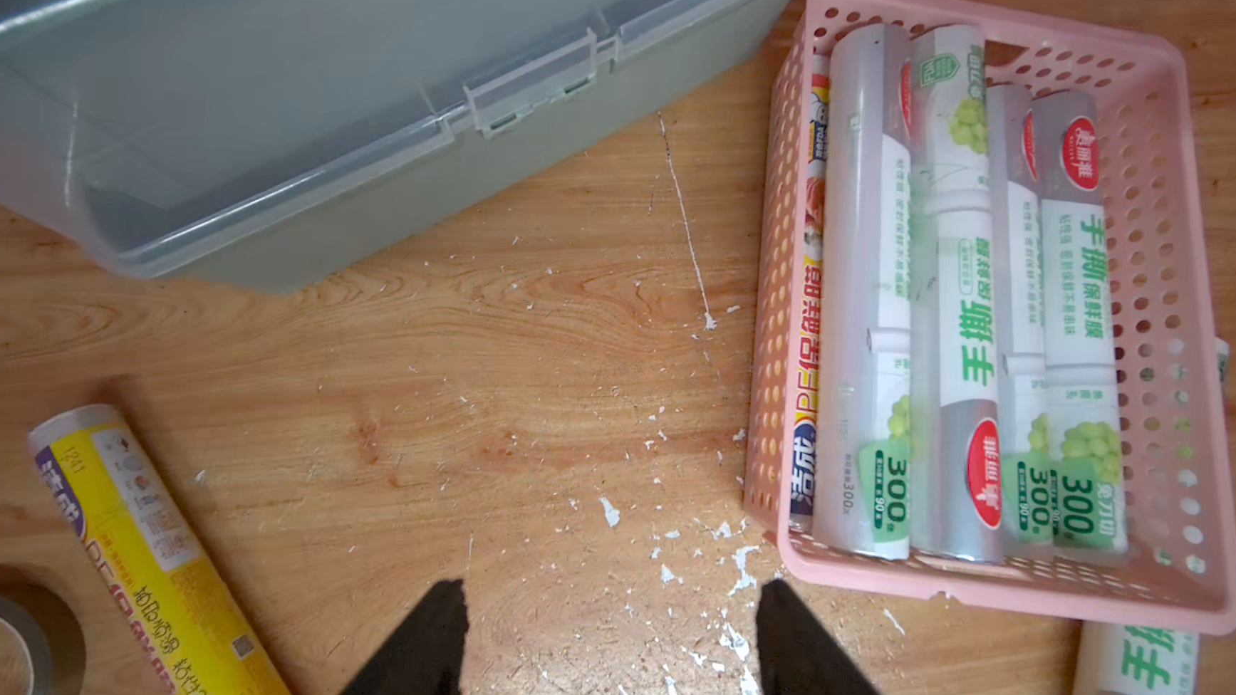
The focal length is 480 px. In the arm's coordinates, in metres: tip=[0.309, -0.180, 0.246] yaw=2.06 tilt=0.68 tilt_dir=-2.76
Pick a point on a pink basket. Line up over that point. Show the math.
Pink basket: pixel (1160, 402)
Where the gripper would land: (572, 488)
Error right in the picture ≈ 0.361 m
Error up in the picture ≈ 0.051 m
Picture right, in the arm's axes = (cos(yaw), sin(yaw)) = (cos(2.06), sin(2.06)) = (-0.470, 0.883)
Picture up, in the arm's axes = (-sin(yaw), cos(yaw)) = (-0.883, -0.470)
Move = error right × picture right + error up × picture up = 0.361 × (-0.470, 0.883) + 0.051 × (-0.883, -0.470) = (-0.215, 0.295) m
Target = tip + move = (0.309, -0.180) + (-0.215, 0.295) = (0.094, 0.115) m
Distance to move = √((-0.215)² + 0.295²) = 0.365 m
Lined up before moving (within 0.02 m)? 0.365 ≥ 0.02, so no
